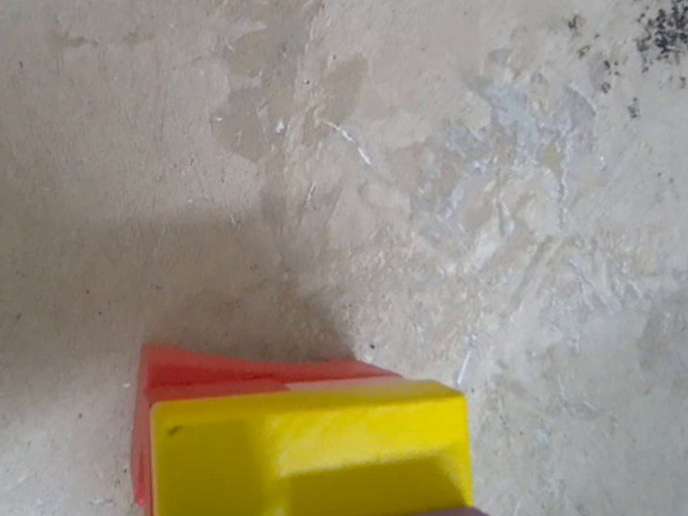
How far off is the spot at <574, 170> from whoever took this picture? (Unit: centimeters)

The camera is 21 cm from the spot at <574, 170>.

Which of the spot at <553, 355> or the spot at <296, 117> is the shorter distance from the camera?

Looks like the spot at <296, 117>.

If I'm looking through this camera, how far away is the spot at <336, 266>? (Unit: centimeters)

It's 18 cm away.

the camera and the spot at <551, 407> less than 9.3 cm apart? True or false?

false

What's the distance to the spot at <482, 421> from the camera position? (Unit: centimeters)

The spot at <482, 421> sits about 20 cm away.

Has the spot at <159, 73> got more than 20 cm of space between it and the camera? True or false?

false

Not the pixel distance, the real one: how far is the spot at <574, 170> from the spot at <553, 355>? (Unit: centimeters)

It comes to 5 cm.

